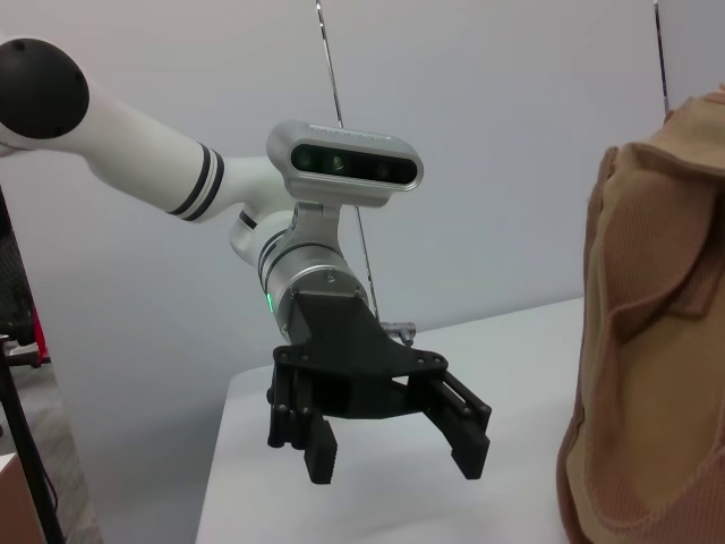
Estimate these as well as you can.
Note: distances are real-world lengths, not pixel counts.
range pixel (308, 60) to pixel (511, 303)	38.6 centimeters.
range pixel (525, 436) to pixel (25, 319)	251.0 centimeters.
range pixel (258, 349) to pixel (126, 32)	39.2 centimeters.
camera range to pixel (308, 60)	79.5 centimeters.
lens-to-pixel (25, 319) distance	259.9 centimeters.
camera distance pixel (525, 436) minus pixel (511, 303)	-35.0 centimeters.
